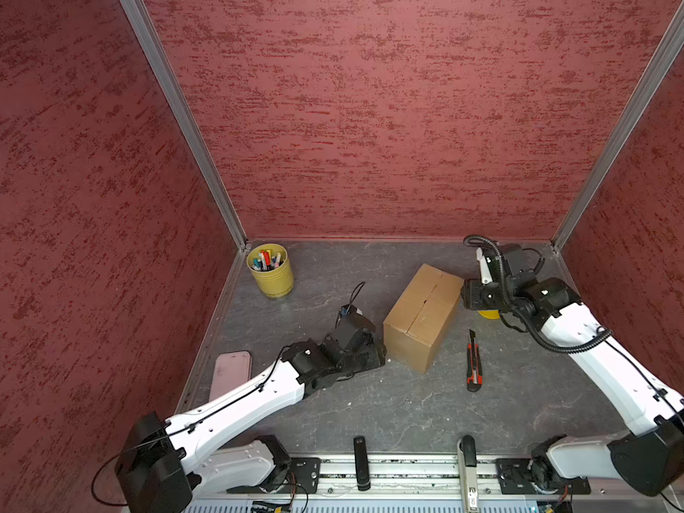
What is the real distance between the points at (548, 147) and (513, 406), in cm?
74.0
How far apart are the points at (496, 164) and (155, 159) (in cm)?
92.6
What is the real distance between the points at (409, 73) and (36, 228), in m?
0.79
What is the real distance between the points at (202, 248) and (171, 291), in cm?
19.1
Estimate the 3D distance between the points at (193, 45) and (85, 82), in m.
0.26
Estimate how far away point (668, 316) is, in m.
0.79
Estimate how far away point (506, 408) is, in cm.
86.2
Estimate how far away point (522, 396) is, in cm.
88.0
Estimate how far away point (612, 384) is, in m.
0.45
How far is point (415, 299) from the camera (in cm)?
87.8
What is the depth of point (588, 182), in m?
1.05
